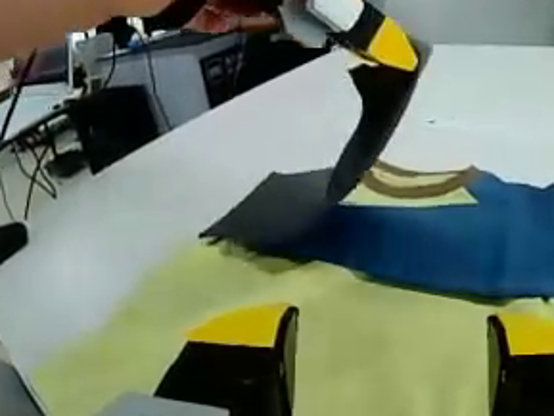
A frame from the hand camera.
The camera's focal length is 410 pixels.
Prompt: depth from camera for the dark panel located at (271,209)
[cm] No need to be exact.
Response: 43 cm

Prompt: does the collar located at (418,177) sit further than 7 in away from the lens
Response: yes

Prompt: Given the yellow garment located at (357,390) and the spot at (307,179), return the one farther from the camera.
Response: the spot at (307,179)

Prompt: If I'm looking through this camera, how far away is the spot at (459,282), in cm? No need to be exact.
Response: 28 cm

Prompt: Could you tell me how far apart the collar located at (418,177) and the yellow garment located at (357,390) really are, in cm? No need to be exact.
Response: 27 cm

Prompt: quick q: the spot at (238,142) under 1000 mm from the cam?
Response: yes

